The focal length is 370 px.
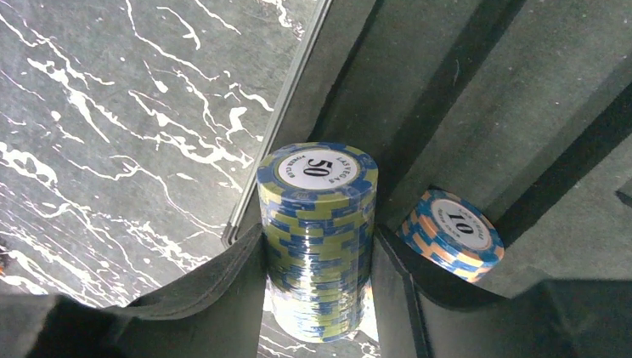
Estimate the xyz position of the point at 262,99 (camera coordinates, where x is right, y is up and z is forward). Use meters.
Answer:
(-0.029, 0.043, 0.201)

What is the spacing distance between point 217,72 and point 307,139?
0.082 meters

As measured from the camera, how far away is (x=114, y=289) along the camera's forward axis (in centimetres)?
33.6

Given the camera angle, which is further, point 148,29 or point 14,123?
point 14,123

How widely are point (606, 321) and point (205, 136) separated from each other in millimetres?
217

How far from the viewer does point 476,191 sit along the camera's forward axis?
15.9 cm

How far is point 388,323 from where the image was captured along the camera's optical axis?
0.108 meters

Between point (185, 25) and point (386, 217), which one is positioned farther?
point (185, 25)

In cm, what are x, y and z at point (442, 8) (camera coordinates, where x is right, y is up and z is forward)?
(4.5, 6.1, 13.0)

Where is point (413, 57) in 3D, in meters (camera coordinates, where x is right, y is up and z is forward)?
(0.037, 0.047, 0.141)

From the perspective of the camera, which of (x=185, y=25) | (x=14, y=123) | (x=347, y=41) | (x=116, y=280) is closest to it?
(x=347, y=41)

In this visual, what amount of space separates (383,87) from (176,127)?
13.6 centimetres

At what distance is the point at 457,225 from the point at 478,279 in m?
0.023

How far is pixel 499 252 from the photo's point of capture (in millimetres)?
142

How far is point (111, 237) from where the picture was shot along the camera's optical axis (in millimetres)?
298

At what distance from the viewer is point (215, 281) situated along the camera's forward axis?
3.43 inches

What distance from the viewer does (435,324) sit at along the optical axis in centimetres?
6.2

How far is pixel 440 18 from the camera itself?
0.432ft

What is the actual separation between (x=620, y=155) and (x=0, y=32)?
1.048 feet

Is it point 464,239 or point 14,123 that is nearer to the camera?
point 464,239

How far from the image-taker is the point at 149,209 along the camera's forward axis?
0.269 metres

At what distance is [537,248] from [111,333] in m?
0.149

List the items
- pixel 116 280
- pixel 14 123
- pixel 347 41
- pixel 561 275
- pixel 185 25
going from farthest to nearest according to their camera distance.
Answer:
pixel 116 280, pixel 14 123, pixel 185 25, pixel 561 275, pixel 347 41
